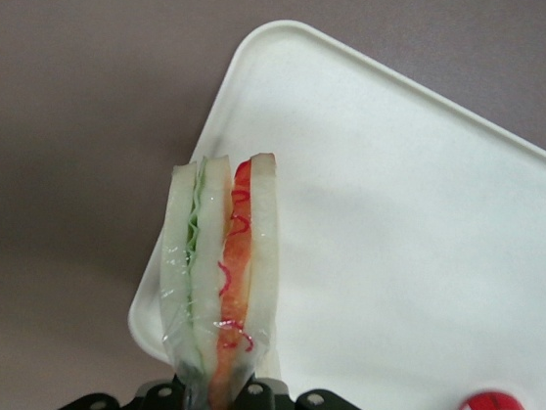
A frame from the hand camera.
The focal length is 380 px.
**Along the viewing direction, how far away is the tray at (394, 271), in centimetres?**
27.4 cm

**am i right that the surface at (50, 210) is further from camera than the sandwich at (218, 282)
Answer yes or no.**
yes

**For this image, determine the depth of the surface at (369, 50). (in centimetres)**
23.8 cm

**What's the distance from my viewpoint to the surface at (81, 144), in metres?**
0.271 m

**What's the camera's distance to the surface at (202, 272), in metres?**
0.137 m

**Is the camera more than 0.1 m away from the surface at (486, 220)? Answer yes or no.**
yes

